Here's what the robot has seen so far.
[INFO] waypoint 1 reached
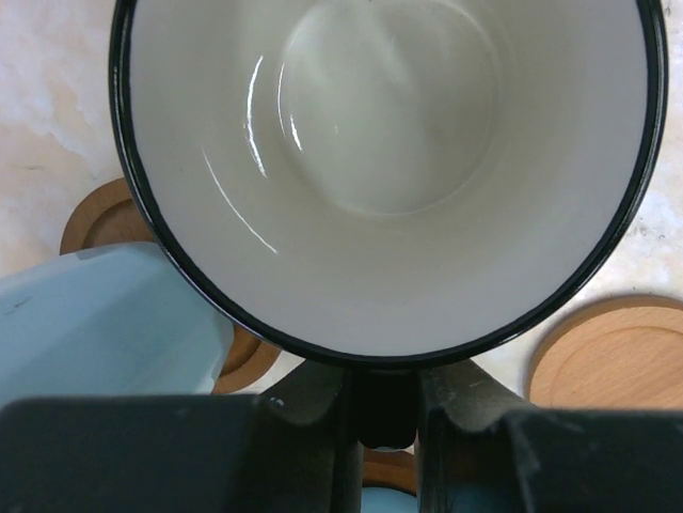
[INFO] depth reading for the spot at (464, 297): 3.7 in
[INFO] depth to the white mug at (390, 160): 6.5 in
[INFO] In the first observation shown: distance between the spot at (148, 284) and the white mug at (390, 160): 3.8 in
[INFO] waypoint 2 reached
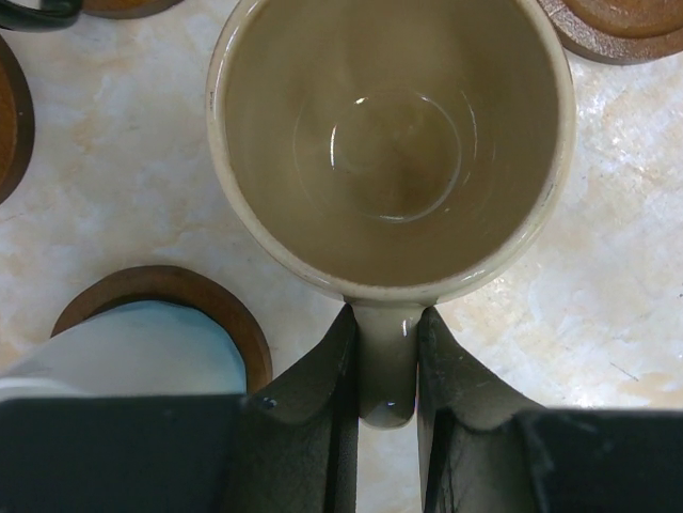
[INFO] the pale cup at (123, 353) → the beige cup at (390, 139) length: 4.8 in
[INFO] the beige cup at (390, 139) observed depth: 6.0 in
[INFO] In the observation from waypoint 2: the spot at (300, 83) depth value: 5.1 in
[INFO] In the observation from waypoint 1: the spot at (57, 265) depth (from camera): 6.6 in
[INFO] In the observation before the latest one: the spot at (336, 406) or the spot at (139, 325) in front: the spot at (336, 406)
